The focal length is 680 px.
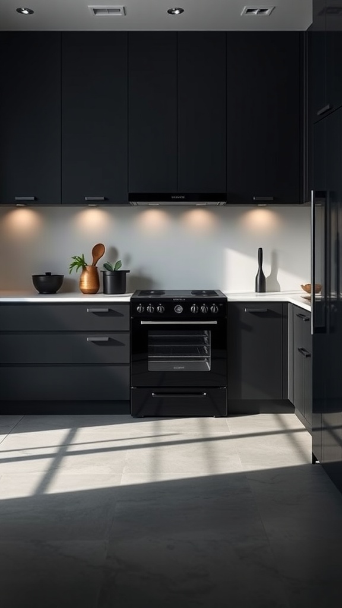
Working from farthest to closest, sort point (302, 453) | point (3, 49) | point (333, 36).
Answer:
1. point (3, 49)
2. point (302, 453)
3. point (333, 36)

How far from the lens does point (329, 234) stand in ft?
11.0

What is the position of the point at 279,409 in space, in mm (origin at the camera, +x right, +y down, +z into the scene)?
(796, 774, 4945)

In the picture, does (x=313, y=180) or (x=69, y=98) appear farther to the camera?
(x=69, y=98)

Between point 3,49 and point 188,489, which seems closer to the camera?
point 188,489

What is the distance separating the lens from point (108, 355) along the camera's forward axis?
4809 mm

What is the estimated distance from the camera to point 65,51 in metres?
4.90

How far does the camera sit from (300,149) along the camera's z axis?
4.93m

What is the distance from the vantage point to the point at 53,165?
4949 millimetres

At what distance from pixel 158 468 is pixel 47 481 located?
23.6 inches

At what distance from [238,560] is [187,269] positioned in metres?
3.07

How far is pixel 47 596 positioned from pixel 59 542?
449 millimetres

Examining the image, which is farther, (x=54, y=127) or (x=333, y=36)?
(x=54, y=127)

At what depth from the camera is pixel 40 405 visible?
192 inches

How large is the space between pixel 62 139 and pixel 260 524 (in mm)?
3168

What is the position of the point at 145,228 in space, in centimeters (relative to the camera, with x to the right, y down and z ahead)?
(-20, -59, 536)

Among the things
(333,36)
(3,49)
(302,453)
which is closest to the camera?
(333,36)

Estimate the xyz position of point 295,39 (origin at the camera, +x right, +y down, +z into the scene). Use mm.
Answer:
(899, -1903, 4871)

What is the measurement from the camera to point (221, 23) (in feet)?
15.5

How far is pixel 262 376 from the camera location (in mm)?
4836

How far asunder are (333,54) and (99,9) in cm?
191

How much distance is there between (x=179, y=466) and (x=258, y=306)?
151 centimetres

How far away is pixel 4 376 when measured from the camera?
4809mm
